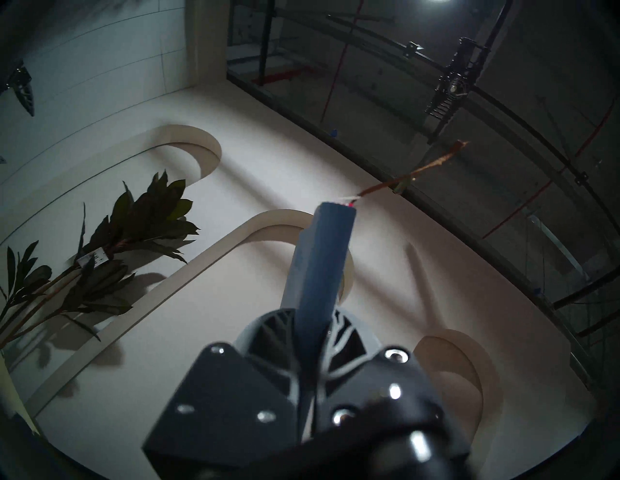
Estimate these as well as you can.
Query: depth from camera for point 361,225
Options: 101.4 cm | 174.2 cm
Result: 174.2 cm
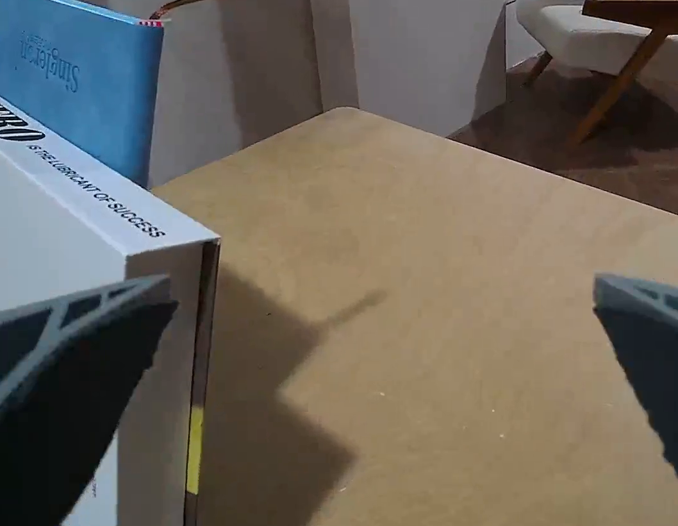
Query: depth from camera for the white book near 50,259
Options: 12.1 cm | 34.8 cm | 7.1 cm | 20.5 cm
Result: 20.5 cm
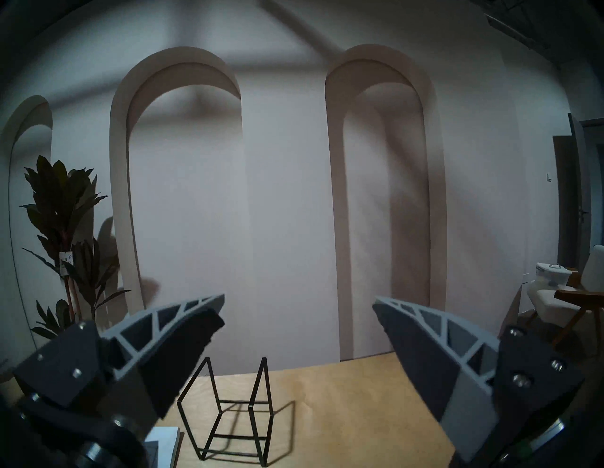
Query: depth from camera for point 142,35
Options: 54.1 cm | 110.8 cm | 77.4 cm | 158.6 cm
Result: 110.8 cm
